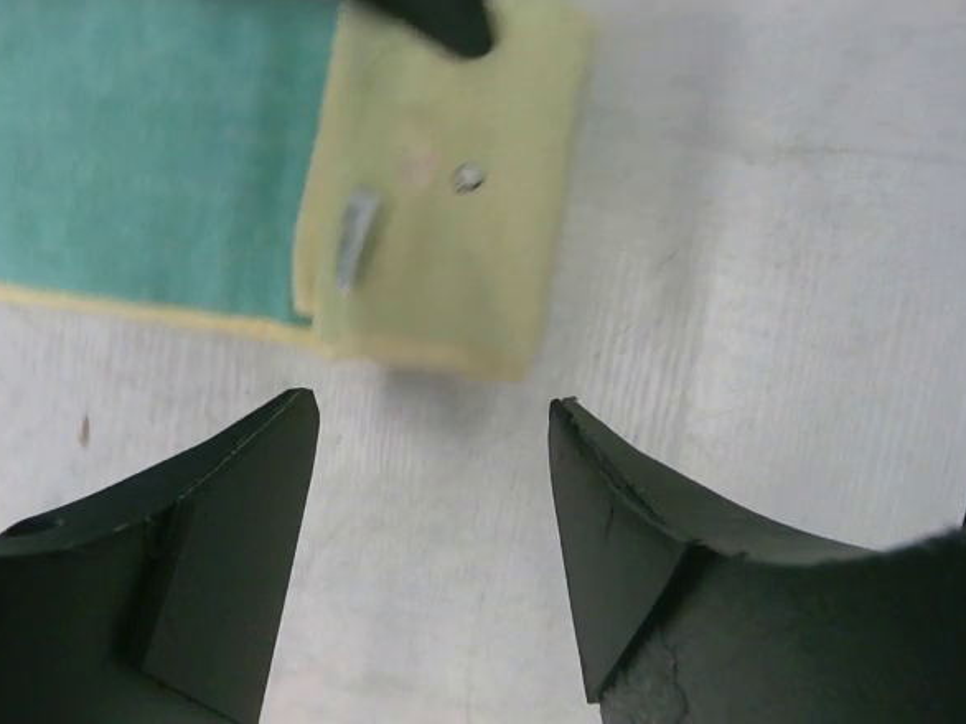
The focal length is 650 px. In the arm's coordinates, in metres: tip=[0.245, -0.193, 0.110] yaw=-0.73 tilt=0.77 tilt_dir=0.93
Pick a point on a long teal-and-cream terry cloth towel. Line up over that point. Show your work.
Long teal-and-cream terry cloth towel: pixel (152, 147)
Going straight down, the gripper lands at: (465, 350)
Error right in the image ~ -0.117 m
Error up in the image ~ 0.075 m
Image right, in the arm's axes = (cos(yaw), sin(yaw)) = (cos(-0.73), sin(-0.73)) = (0.745, -0.667)
Image up, in the arm's axes = (-sin(yaw), cos(yaw)) = (0.667, 0.745)
Move = error right * image right + error up * image up = -0.117 * (0.745, -0.667) + 0.075 * (0.667, 0.745) = (-0.037, 0.134) m
Goal = tip + move = (0.245, -0.193) + (-0.037, 0.134) = (0.208, -0.059) m
Length of the move = sqrt((-0.037)**2 + 0.134**2) = 0.139 m
Lined up before moving (within 0.02 m)? 0.139 >= 0.02, so no
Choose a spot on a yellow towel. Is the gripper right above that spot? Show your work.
Yellow towel: pixel (449, 296)
Going straight down, the gripper lands at: (465, 350)
Error right in the image ~ -0.004 m
Error up in the image ~ 0.022 m
Image right, in the arm's axes = (cos(yaw), sin(yaw)) = (cos(-0.73), sin(-0.73)) = (0.745, -0.667)
Image up, in the arm's axes = (-sin(yaw), cos(yaw)) = (0.667, 0.745)
Move = error right * image right + error up * image up = -0.004 * (0.745, -0.667) + 0.022 * (0.667, 0.745) = (0.012, 0.019) m
Goal = tip + move = (0.245, -0.193) + (0.012, 0.019) = (0.257, -0.174) m
Length of the move = sqrt(0.012**2 + 0.019**2) = 0.022 m
Lined up (within 0.02 m)? 0.022 >= 0.02, so no
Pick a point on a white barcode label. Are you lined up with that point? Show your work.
White barcode label: pixel (361, 208)
Going straight down, the gripper lands at: (465, 350)
Error right in the image ~ -0.034 m
Error up in the image ~ 0.051 m
Image right, in the arm's axes = (cos(yaw), sin(yaw)) = (cos(-0.73), sin(-0.73)) = (0.745, -0.667)
Image up, in the arm's axes = (-sin(yaw), cos(yaw)) = (0.667, 0.745)
Move = error right * image right + error up * image up = -0.034 * (0.745, -0.667) + 0.051 * (0.667, 0.745) = (0.009, 0.061) m
Goal = tip + move = (0.245, -0.193) + (0.009, 0.061) = (0.254, -0.132) m
Length of the move = sqrt(0.009**2 + 0.061**2) = 0.062 m
Lined up (within 0.02 m)? 0.062 >= 0.02, so no
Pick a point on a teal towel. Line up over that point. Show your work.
Teal towel: pixel (122, 122)
Going straight down, the gripper lands at: (465, 350)
Error right in the image ~ -0.128 m
Error up in the image ~ 0.084 m
Image right, in the arm's axes = (cos(yaw), sin(yaw)) = (cos(-0.73), sin(-0.73)) = (0.745, -0.667)
Image up, in the arm's axes = (-sin(yaw), cos(yaw)) = (0.667, 0.745)
Move = error right * image right + error up * image up = -0.128 * (0.745, -0.667) + 0.084 * (0.667, 0.745) = (-0.039, 0.148) m
Goal = tip + move = (0.245, -0.193) + (-0.039, 0.148) = (0.206, -0.045) m
Length of the move = sqrt((-0.039)**2 + 0.148**2) = 0.153 m
Lined up before moving (within 0.02 m)? 0.153 >= 0.02, so no
